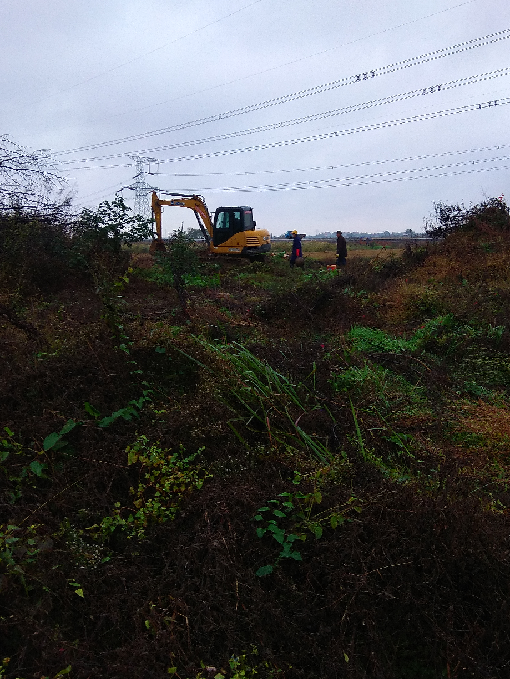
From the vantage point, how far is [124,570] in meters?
2.30

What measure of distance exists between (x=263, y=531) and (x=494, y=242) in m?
13.0

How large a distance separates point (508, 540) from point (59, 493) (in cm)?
264

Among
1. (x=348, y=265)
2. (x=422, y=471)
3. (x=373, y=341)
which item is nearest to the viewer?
(x=422, y=471)

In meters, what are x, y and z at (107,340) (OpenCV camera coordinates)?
(-1.33, 0.00, 3.92)

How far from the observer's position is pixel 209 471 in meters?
2.90

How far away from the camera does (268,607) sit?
210 centimetres

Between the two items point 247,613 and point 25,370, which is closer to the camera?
point 247,613

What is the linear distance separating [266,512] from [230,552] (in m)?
0.33

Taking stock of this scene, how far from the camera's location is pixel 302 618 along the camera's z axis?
2.11 metres

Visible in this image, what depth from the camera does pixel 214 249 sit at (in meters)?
18.0

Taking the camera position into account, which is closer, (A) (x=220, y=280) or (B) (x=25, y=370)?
(B) (x=25, y=370)

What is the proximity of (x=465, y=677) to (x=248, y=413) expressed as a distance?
1.97 m

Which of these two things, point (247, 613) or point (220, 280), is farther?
point (220, 280)

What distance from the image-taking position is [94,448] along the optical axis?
302 cm

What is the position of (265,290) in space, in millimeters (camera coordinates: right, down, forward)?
(243, -1124, 9756)

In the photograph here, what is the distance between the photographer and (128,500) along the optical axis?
2778 mm

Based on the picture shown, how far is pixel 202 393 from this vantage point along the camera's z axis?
3449mm

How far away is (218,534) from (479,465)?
6.61 feet

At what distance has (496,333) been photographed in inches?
221

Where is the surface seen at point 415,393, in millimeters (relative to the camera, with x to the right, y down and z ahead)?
(1576, 532, 4200)

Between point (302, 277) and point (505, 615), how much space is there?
25.2ft

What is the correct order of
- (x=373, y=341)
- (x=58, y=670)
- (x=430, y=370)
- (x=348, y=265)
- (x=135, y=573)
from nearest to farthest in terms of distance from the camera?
1. (x=58, y=670)
2. (x=135, y=573)
3. (x=430, y=370)
4. (x=373, y=341)
5. (x=348, y=265)
